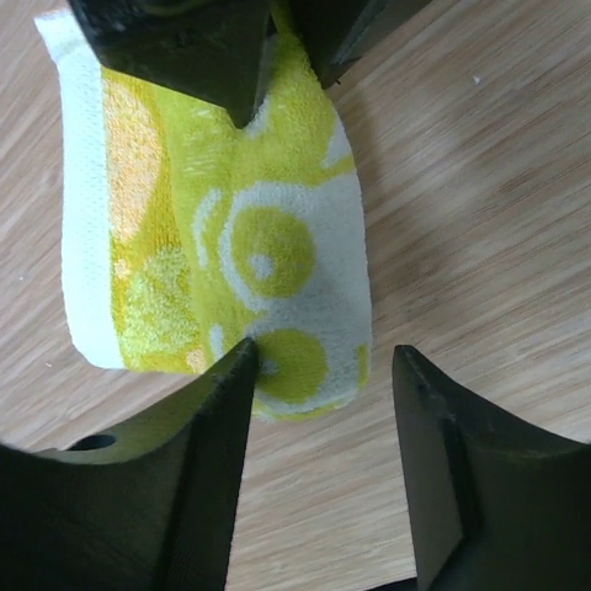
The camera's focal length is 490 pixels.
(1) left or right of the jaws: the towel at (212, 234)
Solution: Left.
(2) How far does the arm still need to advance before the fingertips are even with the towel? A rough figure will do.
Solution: ~17 millimetres.
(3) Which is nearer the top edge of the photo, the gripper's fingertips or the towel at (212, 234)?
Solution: The towel at (212, 234).
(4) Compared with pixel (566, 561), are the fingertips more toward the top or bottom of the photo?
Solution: Top.
